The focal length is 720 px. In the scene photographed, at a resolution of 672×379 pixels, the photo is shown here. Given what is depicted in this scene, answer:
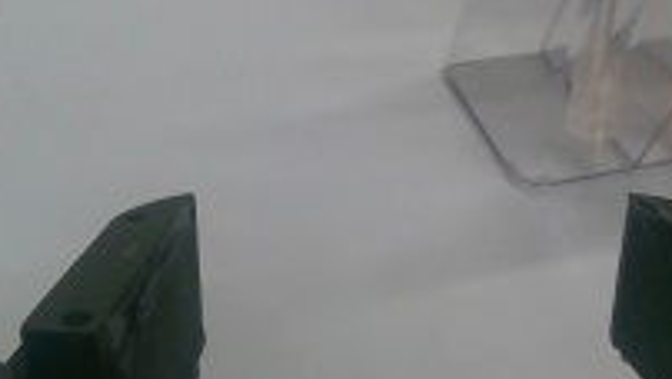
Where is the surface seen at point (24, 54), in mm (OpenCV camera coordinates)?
(-97, -42, 228)

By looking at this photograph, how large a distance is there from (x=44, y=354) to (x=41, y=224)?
12.8 centimetres

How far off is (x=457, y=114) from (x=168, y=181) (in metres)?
0.097

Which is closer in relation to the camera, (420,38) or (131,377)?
(131,377)

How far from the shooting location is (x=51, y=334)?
0.067 m

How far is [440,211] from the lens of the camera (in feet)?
0.687

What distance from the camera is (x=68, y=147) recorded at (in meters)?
0.205

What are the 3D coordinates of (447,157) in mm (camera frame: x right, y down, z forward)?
(34, -9, 225)

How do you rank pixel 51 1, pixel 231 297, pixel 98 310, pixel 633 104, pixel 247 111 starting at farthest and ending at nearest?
pixel 51 1
pixel 247 111
pixel 633 104
pixel 231 297
pixel 98 310

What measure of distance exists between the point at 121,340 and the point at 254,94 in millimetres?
166

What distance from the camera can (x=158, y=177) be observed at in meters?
0.202

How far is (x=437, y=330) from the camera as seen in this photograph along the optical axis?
0.181 meters

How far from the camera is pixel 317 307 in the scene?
0.181 metres

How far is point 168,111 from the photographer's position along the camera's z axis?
8.66 inches

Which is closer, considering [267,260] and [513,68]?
[267,260]

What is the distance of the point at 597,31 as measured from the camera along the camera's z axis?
0.181 metres

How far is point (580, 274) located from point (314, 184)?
0.079 meters
